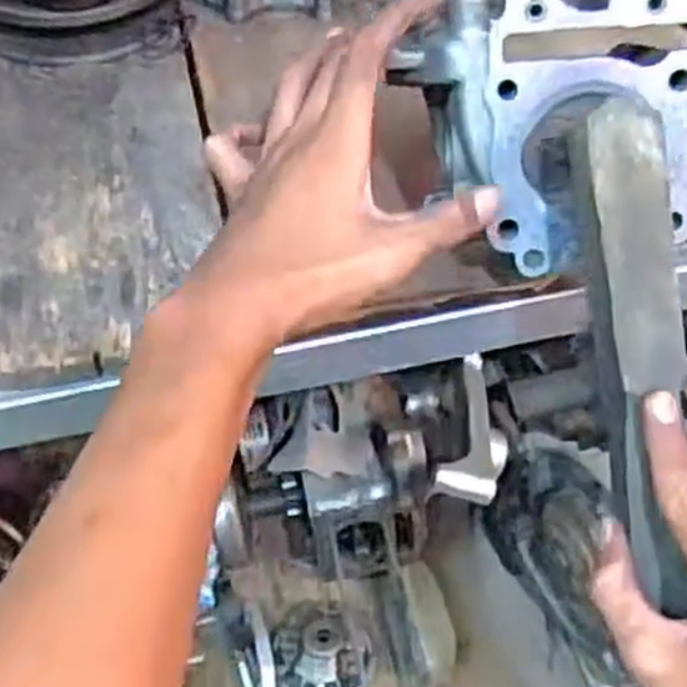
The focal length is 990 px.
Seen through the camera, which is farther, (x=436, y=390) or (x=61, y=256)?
(x=436, y=390)

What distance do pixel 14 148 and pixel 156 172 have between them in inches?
3.69

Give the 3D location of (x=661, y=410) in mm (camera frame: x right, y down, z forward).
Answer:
(127, 26, 396)

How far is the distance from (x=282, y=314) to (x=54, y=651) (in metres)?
0.148

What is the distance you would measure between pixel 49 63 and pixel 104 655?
476 millimetres

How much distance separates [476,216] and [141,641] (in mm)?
211

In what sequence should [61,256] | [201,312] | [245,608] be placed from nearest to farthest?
1. [201,312]
2. [61,256]
3. [245,608]

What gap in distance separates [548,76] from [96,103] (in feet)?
1.060

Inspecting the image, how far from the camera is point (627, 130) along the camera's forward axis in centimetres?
39.0

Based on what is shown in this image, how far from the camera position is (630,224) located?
39.5 cm

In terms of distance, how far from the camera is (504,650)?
1.030 meters

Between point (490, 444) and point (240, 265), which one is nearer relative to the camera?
point (240, 265)

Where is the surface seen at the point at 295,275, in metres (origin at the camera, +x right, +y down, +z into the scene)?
(-0.019, -0.027, 0.391)

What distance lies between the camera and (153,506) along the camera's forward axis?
0.342m

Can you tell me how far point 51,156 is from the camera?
1.929ft

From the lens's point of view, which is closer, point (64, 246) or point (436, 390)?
point (64, 246)

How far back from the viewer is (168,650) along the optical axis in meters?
0.334

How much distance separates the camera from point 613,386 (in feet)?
1.337

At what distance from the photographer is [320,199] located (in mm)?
407

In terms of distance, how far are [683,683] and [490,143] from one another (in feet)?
0.760

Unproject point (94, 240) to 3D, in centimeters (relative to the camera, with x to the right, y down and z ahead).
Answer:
(-13.4, -5.5, 53.0)

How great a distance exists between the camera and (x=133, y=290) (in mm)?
500

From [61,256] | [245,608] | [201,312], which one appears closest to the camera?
[201,312]
